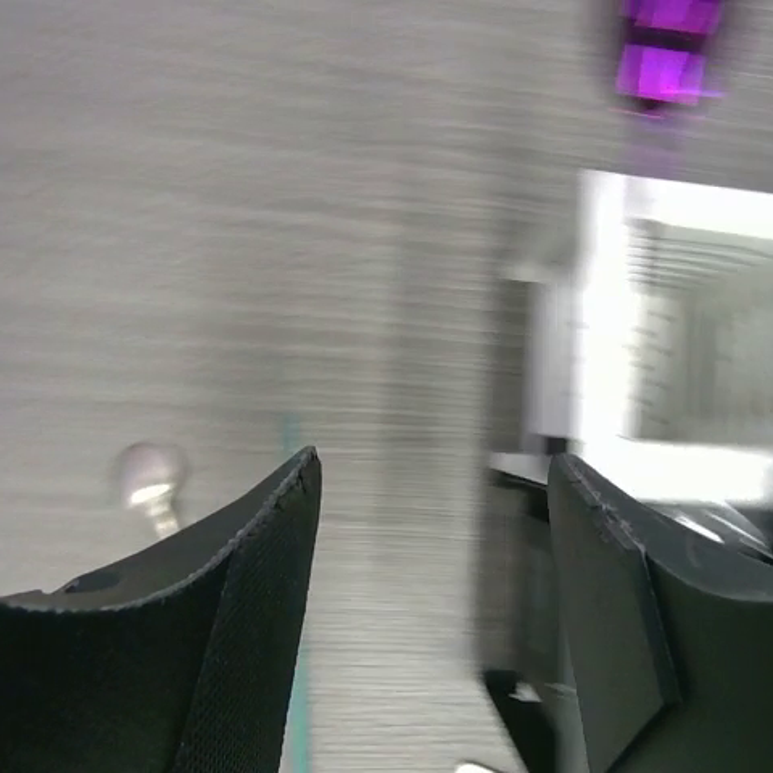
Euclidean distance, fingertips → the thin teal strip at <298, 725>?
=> roughly 22.2 centimetres
